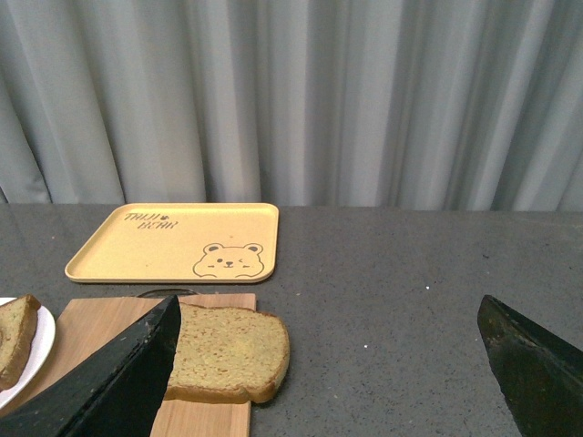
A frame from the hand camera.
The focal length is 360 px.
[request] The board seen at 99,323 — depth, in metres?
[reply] 0.430 metres
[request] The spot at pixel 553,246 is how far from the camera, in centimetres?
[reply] 60.1 centimetres
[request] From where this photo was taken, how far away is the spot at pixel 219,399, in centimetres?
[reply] 33.9 centimetres
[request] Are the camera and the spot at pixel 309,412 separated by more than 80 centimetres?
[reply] no
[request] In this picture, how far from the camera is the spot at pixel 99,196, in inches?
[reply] 28.3 inches
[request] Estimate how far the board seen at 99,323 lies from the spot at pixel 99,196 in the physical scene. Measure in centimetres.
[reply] 37.2 centimetres
